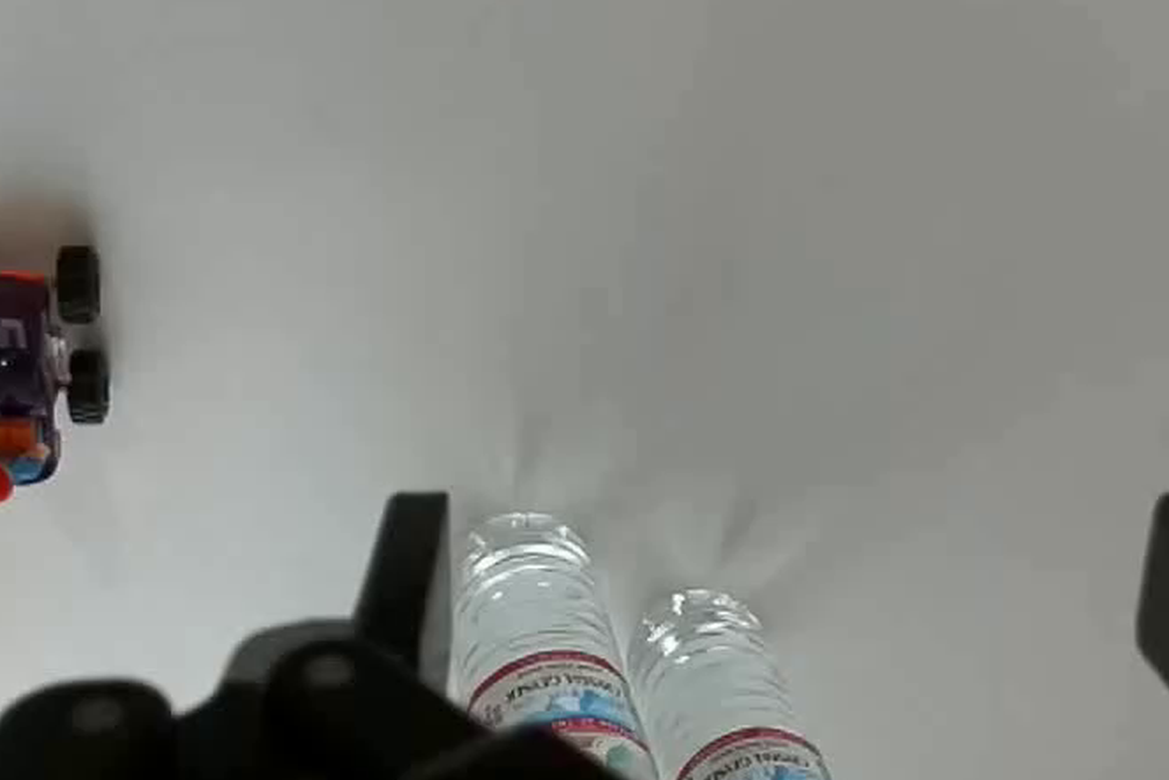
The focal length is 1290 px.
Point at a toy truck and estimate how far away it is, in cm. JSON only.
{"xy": [7, 343], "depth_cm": 43.4}
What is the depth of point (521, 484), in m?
0.54
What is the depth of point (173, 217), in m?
0.47
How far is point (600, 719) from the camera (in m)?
0.45
